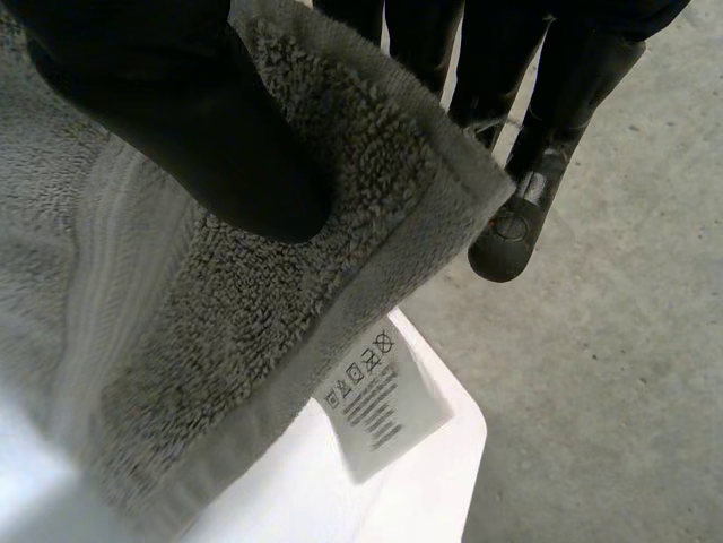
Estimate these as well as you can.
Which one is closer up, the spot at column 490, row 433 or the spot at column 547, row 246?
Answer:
the spot at column 547, row 246
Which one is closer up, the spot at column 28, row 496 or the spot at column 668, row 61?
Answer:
the spot at column 28, row 496
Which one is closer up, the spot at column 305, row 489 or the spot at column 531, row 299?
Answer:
the spot at column 305, row 489
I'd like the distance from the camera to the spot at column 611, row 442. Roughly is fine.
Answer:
28 inches
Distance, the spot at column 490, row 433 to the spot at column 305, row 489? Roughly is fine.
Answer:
19 inches
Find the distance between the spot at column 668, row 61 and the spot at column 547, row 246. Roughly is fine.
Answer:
11 inches
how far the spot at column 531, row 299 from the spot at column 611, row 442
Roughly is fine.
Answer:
11 inches
